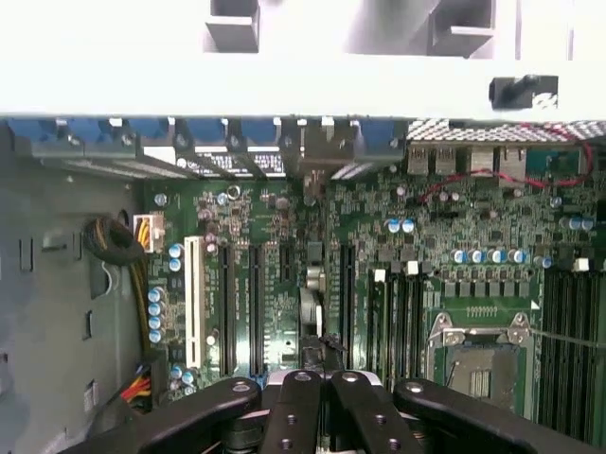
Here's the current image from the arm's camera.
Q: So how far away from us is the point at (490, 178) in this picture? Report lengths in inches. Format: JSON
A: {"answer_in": 9.0}
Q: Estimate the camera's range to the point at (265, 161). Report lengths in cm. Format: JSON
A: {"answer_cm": 17.7}
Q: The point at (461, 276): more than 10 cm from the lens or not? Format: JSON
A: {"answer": true}
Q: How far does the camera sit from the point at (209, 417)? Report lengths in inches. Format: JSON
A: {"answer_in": 3.5}
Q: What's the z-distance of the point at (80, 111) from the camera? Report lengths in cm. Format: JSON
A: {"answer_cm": 10.0}
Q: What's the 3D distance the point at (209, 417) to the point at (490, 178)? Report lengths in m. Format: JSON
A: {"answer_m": 0.211}
